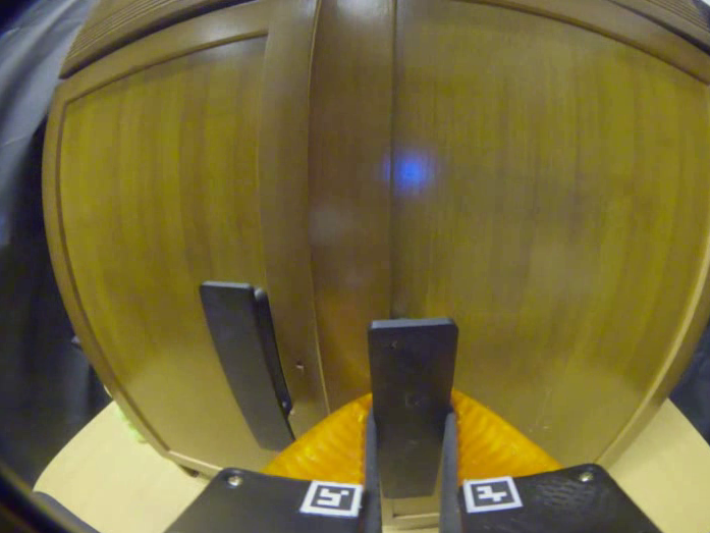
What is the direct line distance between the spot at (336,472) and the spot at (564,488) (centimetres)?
around 6 centimeters
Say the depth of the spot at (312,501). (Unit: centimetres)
around 6 centimeters
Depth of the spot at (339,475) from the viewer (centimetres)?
around 7 centimeters
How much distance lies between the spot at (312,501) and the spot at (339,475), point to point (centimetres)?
around 2 centimeters
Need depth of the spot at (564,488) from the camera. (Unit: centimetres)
around 5 centimeters
